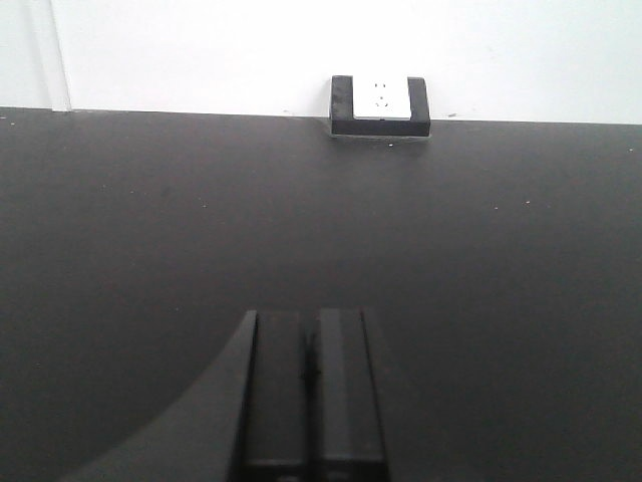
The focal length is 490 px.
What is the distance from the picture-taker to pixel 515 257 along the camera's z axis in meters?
0.46

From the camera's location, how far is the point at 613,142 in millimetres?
753

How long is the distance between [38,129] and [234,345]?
742mm

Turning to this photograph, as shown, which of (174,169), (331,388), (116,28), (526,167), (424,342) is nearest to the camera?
(331,388)

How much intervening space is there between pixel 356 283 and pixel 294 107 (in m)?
0.47

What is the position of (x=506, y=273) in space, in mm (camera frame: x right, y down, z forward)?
(172, 47, 435)

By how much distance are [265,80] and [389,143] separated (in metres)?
0.23

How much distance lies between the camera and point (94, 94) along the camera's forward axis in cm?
80.2

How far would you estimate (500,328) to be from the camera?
36.9 centimetres

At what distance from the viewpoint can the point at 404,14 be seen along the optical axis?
75.1cm

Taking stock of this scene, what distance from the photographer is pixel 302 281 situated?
0.41 meters

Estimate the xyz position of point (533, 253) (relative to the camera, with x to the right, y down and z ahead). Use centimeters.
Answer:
(20.9, 3.2, 46.7)

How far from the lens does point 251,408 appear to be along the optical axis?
0.09 meters

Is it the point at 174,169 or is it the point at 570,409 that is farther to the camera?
the point at 174,169

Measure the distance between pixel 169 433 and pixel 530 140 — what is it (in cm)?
77.2

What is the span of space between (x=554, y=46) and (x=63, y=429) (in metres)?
0.81

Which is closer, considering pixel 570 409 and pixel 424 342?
pixel 570 409

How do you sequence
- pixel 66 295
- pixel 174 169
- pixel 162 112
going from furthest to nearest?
pixel 162 112, pixel 174 169, pixel 66 295

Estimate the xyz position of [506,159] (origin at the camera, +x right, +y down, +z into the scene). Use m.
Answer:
(0.267, -0.082, 0.677)

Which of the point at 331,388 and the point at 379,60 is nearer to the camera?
the point at 331,388

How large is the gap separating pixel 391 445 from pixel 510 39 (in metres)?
0.82

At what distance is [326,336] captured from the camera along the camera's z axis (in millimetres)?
103

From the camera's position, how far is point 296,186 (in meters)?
0.58
